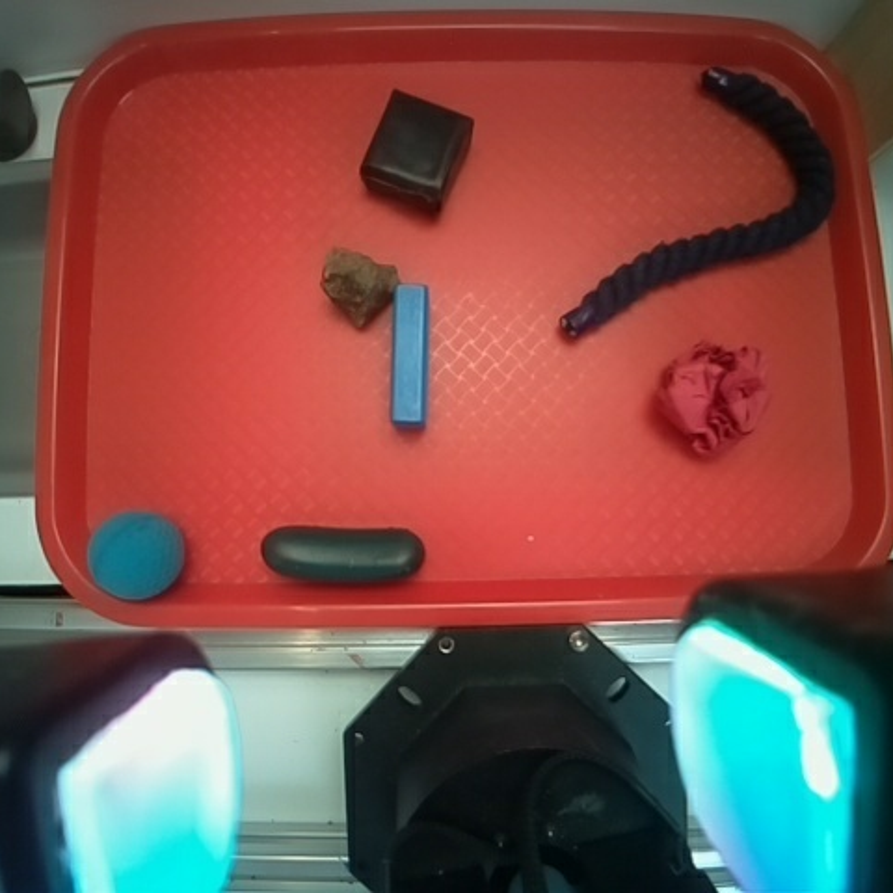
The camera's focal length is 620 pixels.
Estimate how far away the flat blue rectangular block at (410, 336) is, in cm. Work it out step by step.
Real size ≈ 6.6 cm
Opposite edges: (410, 285), (410, 426)
Size in pixels = 426 - 285 = 141 px
Depth = focal length × real size / size in pixels = 620 × 6.6 / 141 = 29.0 cm
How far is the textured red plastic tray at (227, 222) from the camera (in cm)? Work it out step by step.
Real size ≈ 42.6 cm
Opposite edges: (44, 325), (887, 311)
Size in pixels = √((887 - 44)² + (325 - 311)²) = 843 px
Depth = focal length × real size / size in pixels = 620 × 42.6 / 843 = 31.3 cm
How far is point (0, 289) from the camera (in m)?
0.313
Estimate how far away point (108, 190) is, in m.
0.317
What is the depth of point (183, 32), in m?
0.311
